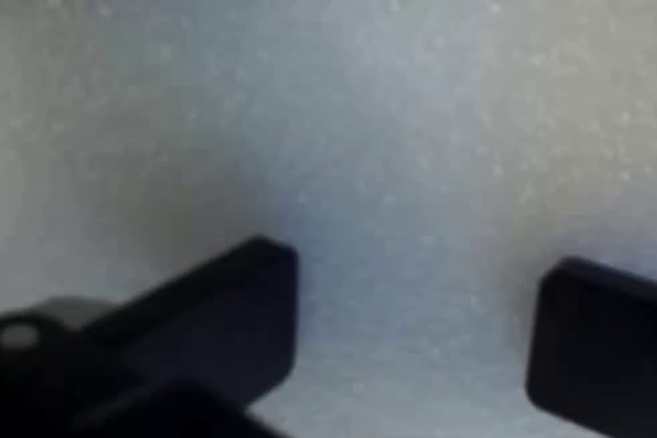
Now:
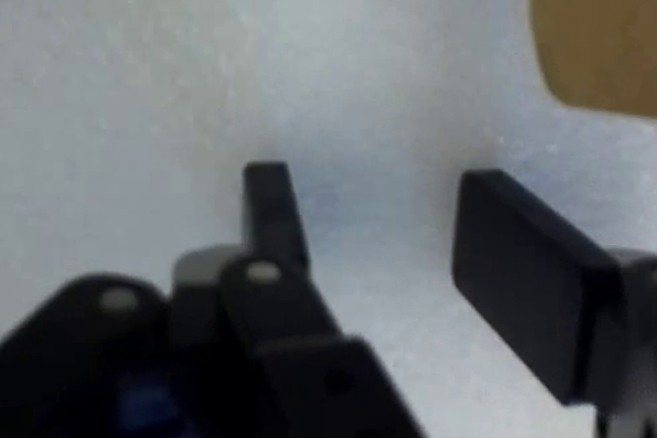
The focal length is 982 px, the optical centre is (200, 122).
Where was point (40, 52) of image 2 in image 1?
[200, 88]
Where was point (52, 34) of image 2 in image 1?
[213, 65]
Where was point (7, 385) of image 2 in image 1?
on the gripper
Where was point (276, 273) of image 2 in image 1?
on the gripper
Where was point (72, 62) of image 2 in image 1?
[239, 97]
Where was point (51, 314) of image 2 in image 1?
on the gripper
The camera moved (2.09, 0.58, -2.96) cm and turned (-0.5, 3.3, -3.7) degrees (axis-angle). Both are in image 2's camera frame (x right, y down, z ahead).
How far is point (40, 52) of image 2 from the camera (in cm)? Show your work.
Same point in image 1: (200, 88)
Lens distortion: small
With the camera's turn undone = (200, 88) rotated by (0.5, -3.3, 3.7) degrees = (146, 78)
Disparity in x = 146 − 40 = 106 px
Pixels from centre = 146 − 200 = -54 px
Depth = (focal length × move right − pixels from centre × move ahead) ÷ disparity = (982 × 2.09 − (-54) × (-2.96)) ÷ 106 = (2052.38 − 159.84) ÷ 106 = 1892.54 ÷ 106 = 17.9 cm
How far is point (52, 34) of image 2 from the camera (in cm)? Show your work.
Same point in image 1: (213, 65)
Lens distortion: small
With the camera's turn undone = (213, 65) rotated by (0.5, -3.3, 3.7) degrees = (160, 55)
Disparity in x = 160 − 52 = 108 px
Pixels from centre = 160 − 200 = -40 px
Depth = (focal length × move right − pixels from centre × move ahead) ÷ disparity = (982 × 2.09 − (-40) × (-2.96)) ÷ 108 = (2052.38 − 118.4) ÷ 108 = 1933.98 ÷ 108 = 17.9 cm
